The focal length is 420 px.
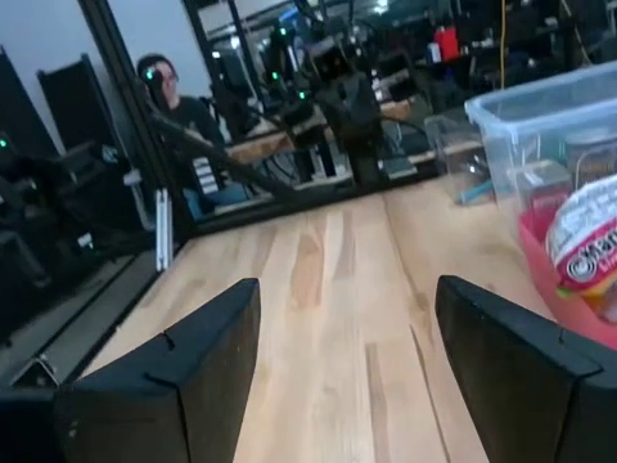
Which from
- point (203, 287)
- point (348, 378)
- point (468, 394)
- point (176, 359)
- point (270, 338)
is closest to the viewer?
point (176, 359)

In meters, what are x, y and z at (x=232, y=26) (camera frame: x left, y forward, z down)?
(0.618, 3.402, -1.662)

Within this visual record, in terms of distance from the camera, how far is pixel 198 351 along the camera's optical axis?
6.8 cm

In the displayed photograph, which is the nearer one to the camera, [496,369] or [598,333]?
[496,369]

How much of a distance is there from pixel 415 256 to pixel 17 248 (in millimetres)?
648

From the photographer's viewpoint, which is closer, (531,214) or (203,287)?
(531,214)

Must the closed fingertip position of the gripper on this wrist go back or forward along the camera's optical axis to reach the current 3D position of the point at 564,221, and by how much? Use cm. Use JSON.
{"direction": "forward", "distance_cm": 17.2}

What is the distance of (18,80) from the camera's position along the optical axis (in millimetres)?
3128

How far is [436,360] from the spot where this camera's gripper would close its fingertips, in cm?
25.7

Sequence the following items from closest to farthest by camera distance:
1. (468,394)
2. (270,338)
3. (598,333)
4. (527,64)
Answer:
(468,394) < (598,333) < (270,338) < (527,64)

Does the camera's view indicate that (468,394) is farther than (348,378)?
No

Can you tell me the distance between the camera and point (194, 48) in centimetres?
337.6

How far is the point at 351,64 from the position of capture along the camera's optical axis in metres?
0.560

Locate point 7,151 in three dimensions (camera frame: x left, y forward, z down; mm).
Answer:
(547, 769, -146)

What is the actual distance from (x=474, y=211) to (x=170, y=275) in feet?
1.548

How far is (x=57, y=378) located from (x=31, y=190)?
48.7cm

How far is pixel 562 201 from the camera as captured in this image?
378mm

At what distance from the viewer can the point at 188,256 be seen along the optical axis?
73.6cm

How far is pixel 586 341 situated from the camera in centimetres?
7.2

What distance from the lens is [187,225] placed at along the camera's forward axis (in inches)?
31.95

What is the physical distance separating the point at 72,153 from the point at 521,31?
4836 millimetres

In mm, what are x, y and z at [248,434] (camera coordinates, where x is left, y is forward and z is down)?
(46, 322, 155)

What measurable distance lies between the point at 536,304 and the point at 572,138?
0.147 metres

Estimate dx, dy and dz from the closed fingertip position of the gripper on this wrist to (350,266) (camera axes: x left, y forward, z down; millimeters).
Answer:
(-39, 420, 26)

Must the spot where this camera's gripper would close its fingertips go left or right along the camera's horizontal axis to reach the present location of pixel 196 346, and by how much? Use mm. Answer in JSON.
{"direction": "left", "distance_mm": 32}

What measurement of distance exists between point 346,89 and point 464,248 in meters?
0.252

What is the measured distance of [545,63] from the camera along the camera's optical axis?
4465mm
